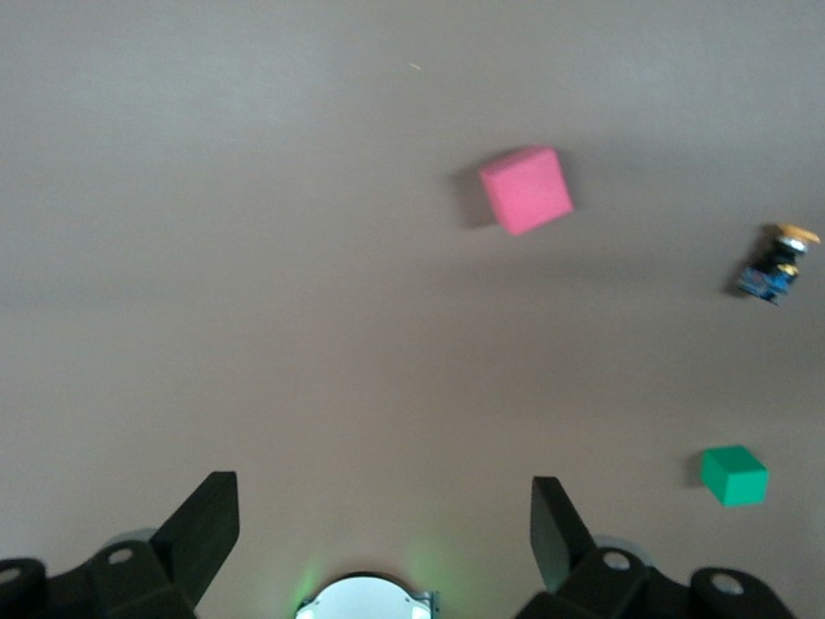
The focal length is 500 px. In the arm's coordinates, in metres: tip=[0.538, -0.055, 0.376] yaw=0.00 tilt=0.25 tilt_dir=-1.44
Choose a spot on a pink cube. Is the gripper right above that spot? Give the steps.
Pink cube: at (525, 186)
Spot straight below the gripper: (393, 255)
Error right in the picture ≈ 0.121 m
Error up in the picture ≈ 0.073 m
Picture right, in the arm's axes = (cos(yaw), sin(yaw)) = (cos(0.00), sin(0.00)) = (1.000, 0.000)
Picture up, in the arm's axes = (-sin(yaw), cos(yaw)) = (0.000, 1.000)
Move = error right × picture right + error up × picture up = 0.121 × (1.000, 0.000) + 0.073 × (0.000, 1.000) = (0.121, 0.073) m
Goal = tip + move = (0.538, -0.055) + (0.121, 0.073) = (0.659, 0.018) m
Distance to move = √(0.121² + 0.073²) = 0.141 m
Lined up (within 0.02 m)? 0.141 ≥ 0.02, so no
